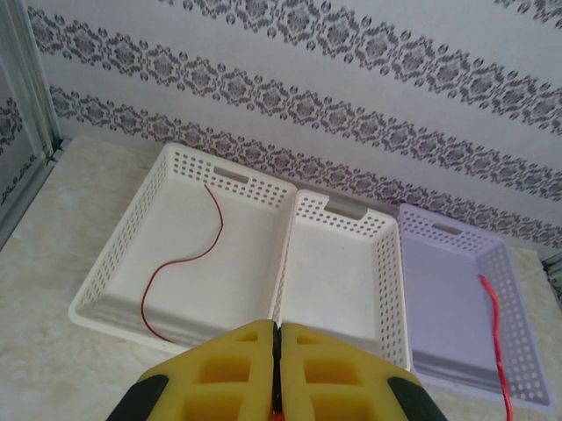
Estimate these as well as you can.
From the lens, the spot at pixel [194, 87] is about 57.1 centimeters away.
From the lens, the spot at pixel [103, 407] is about 44.5 centimeters away.
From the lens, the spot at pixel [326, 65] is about 52.3 centimeters away.
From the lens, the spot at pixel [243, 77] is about 55.1 centimeters away.
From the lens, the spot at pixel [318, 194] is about 64.4 centimeters away.
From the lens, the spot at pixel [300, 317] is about 58.8 centimeters away.
